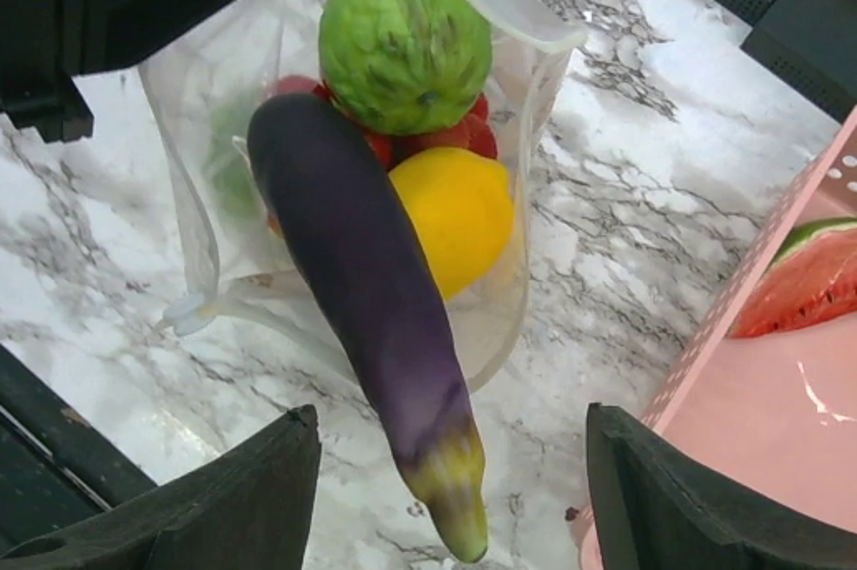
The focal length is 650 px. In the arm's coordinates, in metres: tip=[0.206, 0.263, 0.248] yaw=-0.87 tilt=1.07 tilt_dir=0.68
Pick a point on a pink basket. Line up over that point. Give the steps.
Pink basket: pixel (809, 416)
Where the gripper would land: (456, 438)
Offset right in the picture ≈ 0.210 m
Offset up in the picture ≈ 0.019 m
Picture right, in the arm's axes = (cos(yaw), sin(yaw)) = (cos(-0.87), sin(-0.87)) = (0.645, -0.764)
Picture up, in the arm's axes = (-sin(yaw), cos(yaw)) = (0.764, 0.645)
Move = offset right × picture right + offset up × picture up = 0.210 × (0.645, -0.764) + 0.019 × (0.764, 0.645) = (0.150, -0.148) m
New position = tip + move = (0.206, 0.263) + (0.150, -0.148) = (0.356, 0.115) m
Distance to move = √(0.150² + (-0.148)²) = 0.211 m
Lined up to begin with (within 0.02 m)? 0.211 ≥ 0.02, so no
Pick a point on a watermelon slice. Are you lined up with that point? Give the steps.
Watermelon slice: pixel (834, 267)
Where the gripper would land: (456, 438)
Offset right in the picture ≈ 0.219 m
Offset up in the picture ≈ 0.103 m
Picture right, in the arm's axes = (cos(yaw), sin(yaw)) = (cos(-0.87), sin(-0.87)) = (0.645, -0.764)
Picture up, in the arm's axes = (-sin(yaw), cos(yaw)) = (0.764, 0.645)
Move = offset right × picture right + offset up × picture up = 0.219 × (0.645, -0.764) + 0.103 × (0.764, 0.645) = (0.220, -0.101) m
New position = tip + move = (0.206, 0.263) + (0.220, -0.101) = (0.426, 0.162) m
Distance to move = √(0.220² + (-0.101)²) = 0.242 m
Lined up (within 0.02 m)? 0.242 ≥ 0.02, so no
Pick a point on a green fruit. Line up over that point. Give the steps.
Green fruit: pixel (403, 47)
Where the gripper would land: (456, 438)
Offset right in the picture ≈ -0.020 m
Offset up in the picture ≈ 0.149 m
Picture right, in the arm's axes = (cos(yaw), sin(yaw)) = (cos(-0.87), sin(-0.87)) = (0.645, -0.764)
Picture up, in the arm's axes = (-sin(yaw), cos(yaw)) = (0.764, 0.645)
Move = offset right × picture right + offset up × picture up = -0.020 × (0.645, -0.764) + 0.149 × (0.764, 0.645) = (0.101, 0.111) m
New position = tip + move = (0.206, 0.263) + (0.101, 0.111) = (0.307, 0.374) m
Distance to move = √(0.101² + 0.111²) = 0.150 m
Lined up to begin with (within 0.02 m)? 0.150 ≥ 0.02, so no
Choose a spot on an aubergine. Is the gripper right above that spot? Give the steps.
Aubergine: pixel (322, 183)
Where the gripper would land: (456, 438)
Offset right in the picture ≈ -0.051 m
Offset up in the picture ≈ 0.096 m
Picture right, in the arm's axes = (cos(yaw), sin(yaw)) = (cos(-0.87), sin(-0.87)) = (0.645, -0.764)
Picture up, in the arm's axes = (-sin(yaw), cos(yaw)) = (0.764, 0.645)
Move = offset right × picture right + offset up × picture up = -0.051 × (0.645, -0.764) + 0.096 × (0.764, 0.645) = (0.040, 0.101) m
New position = tip + move = (0.206, 0.263) + (0.040, 0.101) = (0.246, 0.364) m
Distance to move = √(0.040² + 0.101²) = 0.109 m
Lined up (within 0.02 m)? 0.109 ≥ 0.02, so no
